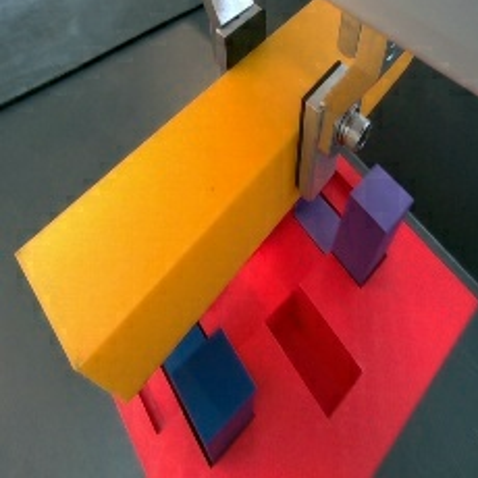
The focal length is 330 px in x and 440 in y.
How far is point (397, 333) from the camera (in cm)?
22.6
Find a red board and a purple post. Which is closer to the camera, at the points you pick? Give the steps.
Red board: at (400, 329), depth ~ 22.8 cm
Purple post: at (375, 213), depth ~ 20.3 cm
Comparison: 20.3 < 22.8
Answer: purple post
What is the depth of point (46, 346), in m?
0.264
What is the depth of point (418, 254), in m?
0.255
